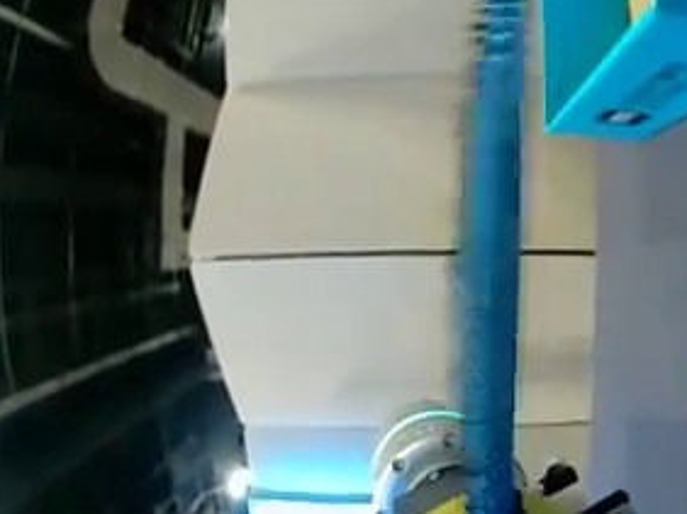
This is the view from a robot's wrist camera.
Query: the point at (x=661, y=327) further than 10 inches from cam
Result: Yes
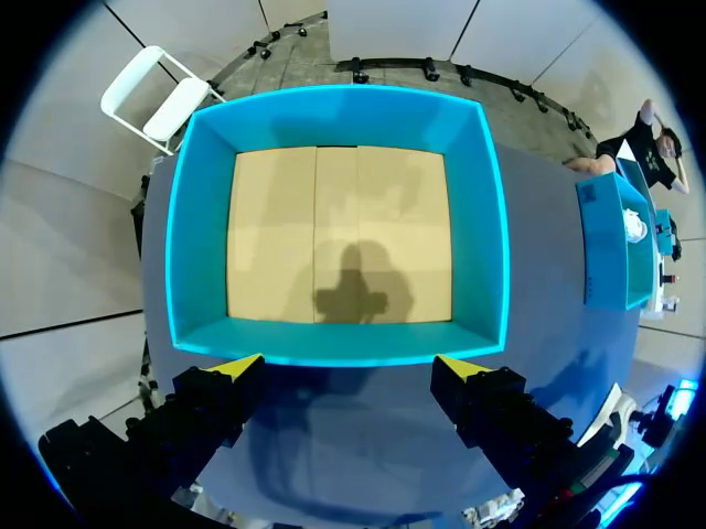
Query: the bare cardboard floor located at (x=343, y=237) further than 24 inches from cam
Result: No
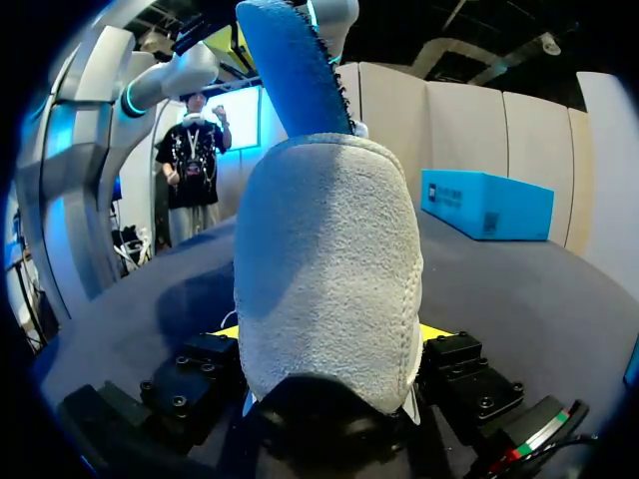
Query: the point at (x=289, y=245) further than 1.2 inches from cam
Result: Yes
